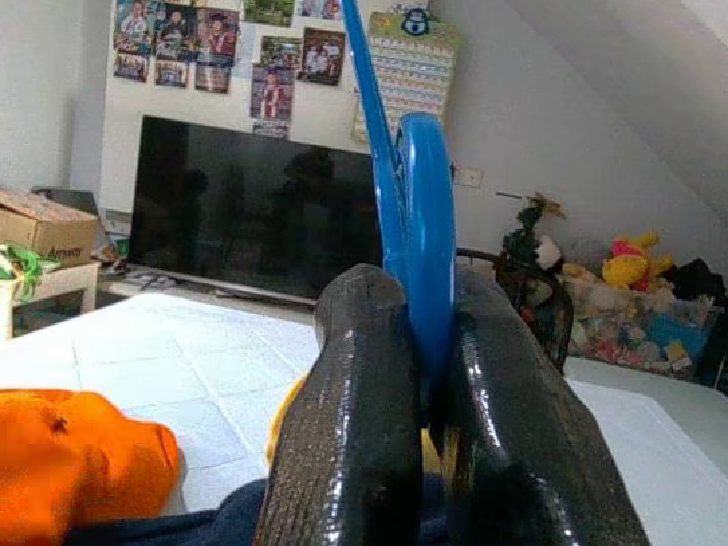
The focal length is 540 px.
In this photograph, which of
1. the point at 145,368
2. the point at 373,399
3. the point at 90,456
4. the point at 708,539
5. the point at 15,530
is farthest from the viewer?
the point at 145,368

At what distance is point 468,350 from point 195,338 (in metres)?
0.612

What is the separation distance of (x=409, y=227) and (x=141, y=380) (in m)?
0.494

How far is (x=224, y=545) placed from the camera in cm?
23.4

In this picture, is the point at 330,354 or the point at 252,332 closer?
the point at 330,354

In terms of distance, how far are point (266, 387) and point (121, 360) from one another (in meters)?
0.147

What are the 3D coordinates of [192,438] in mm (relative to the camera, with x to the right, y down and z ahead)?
(-133, 127, 424)

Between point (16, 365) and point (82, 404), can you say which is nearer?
point (82, 404)

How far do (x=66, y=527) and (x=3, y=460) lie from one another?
41 millimetres

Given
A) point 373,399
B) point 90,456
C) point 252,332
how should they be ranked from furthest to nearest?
point 252,332 > point 90,456 > point 373,399

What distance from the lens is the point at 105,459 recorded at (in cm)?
29.6

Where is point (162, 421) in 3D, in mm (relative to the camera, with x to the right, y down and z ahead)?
(-161, 119, 440)

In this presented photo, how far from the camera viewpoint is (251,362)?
0.595 m

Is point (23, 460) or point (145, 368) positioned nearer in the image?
point (23, 460)

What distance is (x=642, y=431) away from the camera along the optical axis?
618 millimetres

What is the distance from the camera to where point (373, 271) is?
0.088 m

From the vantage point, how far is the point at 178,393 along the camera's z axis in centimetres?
49.4

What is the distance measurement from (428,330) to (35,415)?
25.2 centimetres

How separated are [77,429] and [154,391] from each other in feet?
0.644

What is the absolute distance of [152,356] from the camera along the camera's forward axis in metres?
0.570

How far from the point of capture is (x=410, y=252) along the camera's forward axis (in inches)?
2.98

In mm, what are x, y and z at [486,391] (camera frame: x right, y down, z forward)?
(14, 14, 64)

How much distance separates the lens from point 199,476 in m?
0.377
